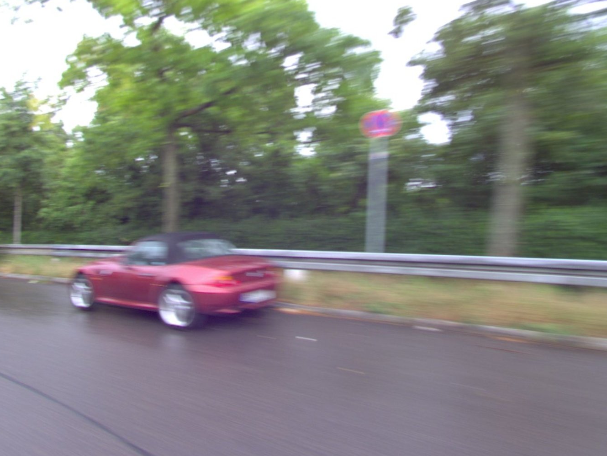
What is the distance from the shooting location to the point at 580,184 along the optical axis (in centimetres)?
1027

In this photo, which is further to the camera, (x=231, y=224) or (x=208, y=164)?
(x=208, y=164)

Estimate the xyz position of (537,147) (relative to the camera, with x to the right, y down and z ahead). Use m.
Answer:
(5.02, -1.71, 10.48)

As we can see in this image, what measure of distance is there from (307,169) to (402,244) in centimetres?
372

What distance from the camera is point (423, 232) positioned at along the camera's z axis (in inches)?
420

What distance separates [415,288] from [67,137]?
30.2 metres

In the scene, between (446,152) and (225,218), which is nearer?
(446,152)

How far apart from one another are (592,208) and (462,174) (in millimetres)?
2415

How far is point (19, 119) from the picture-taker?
13.8m

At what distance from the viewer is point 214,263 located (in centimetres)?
609

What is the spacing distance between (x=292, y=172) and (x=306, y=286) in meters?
5.84

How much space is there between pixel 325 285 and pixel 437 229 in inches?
159

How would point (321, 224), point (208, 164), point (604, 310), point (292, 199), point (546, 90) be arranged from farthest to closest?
point (208, 164)
point (292, 199)
point (321, 224)
point (546, 90)
point (604, 310)

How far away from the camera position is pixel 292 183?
507 inches

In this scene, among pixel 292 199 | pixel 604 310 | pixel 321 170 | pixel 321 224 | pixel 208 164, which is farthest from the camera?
pixel 208 164

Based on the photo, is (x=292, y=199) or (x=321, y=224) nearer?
(x=321, y=224)

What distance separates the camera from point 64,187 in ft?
60.4

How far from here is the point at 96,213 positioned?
721 inches

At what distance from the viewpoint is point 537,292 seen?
232 inches

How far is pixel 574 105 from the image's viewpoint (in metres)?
6.64

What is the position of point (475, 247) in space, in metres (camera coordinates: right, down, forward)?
(3.59, 0.39, 10.11)

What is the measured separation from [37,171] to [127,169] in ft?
15.2

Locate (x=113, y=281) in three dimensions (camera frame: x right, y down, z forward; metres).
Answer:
(-2.91, 0.79, 6.72)
